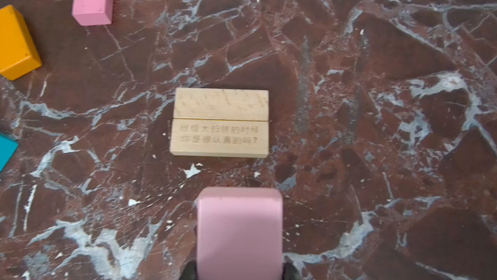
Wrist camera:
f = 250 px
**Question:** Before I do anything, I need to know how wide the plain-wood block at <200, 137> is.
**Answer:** 2.6 cm

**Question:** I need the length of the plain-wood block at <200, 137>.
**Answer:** 7.5 cm

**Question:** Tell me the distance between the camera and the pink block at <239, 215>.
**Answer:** 8.7 cm

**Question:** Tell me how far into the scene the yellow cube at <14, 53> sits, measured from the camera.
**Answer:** 20.9 cm

